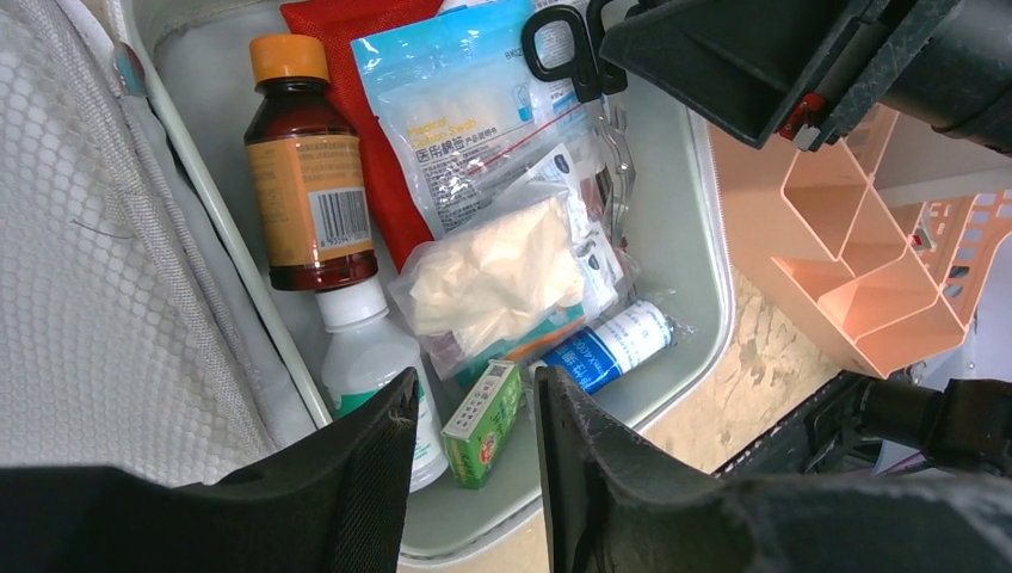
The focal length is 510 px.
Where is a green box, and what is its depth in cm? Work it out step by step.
Pixel: (475, 430)
Edges: (454, 474), (510, 362)
Apparent size = sqrt((510 - 454)^2 + (474 - 362)^2) = 125 px
Real size ≈ 6.2 cm
Distance from the camera = focal length * real size / apparent size = 510 * 6.2 / 125 = 25.3 cm
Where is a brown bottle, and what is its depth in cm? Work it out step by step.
Pixel: (300, 136)
Edges: (282, 35), (329, 288)
Apparent size = sqrt((329 - 282)^2 + (288 - 35)^2) = 257 px
Real size ≈ 9.9 cm
Distance from the camera = focal length * real size / apparent size = 510 * 9.9 / 257 = 19.6 cm
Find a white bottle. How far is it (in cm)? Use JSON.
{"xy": [374, 349], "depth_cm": 22.5}
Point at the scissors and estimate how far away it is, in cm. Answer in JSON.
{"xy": [599, 76], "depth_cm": 25.9}
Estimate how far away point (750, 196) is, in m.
0.313
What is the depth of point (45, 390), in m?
0.142
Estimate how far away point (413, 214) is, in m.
0.240
